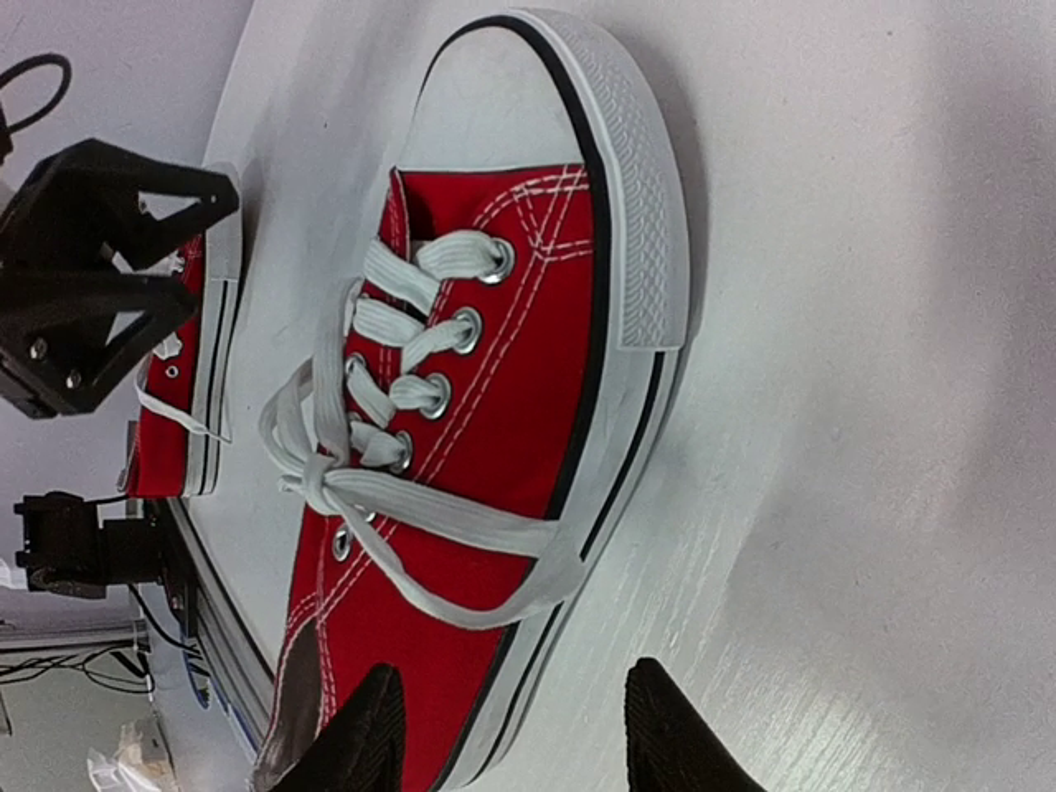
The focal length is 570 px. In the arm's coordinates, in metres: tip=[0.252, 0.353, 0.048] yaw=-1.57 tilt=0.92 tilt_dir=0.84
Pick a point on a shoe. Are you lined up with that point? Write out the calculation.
Shoe: pixel (479, 413)
Where the gripper would land if it went straight down: (669, 618)
Gap right in the picture: about -0.020 m
Gap up in the picture: about 0.050 m
Picture right, in the arm's axes = (cos(yaw), sin(yaw)) = (cos(-1.57), sin(-1.57)) = (0.001, -1.000)
Picture up, in the arm's axes = (-sin(yaw), cos(yaw)) = (1.000, 0.001)
Move = gap right * picture right + gap up * picture up = -0.020 * (0.001, -1.000) + 0.050 * (1.000, 0.001) = (0.050, 0.020) m
New position = tip + move = (0.252, 0.353) + (0.050, 0.020) = (0.302, 0.373) m
Distance to move = sqrt(0.050^2 + 0.020^2) = 0.054 m
Lined up (within 0.02 m)? 0.054 >= 0.02, so no
